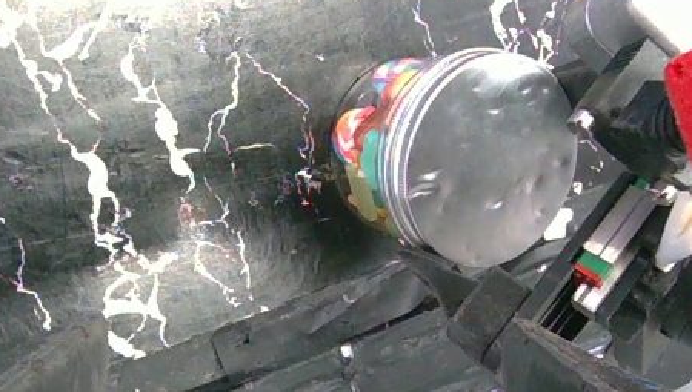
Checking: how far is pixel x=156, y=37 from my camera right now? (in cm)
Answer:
26.3cm
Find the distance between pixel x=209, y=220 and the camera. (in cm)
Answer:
28.1cm
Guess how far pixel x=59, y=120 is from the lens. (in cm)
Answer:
25.1cm
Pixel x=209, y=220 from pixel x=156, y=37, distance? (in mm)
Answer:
76mm
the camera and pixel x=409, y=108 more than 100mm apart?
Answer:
Yes
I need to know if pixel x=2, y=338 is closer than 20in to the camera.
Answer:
Yes
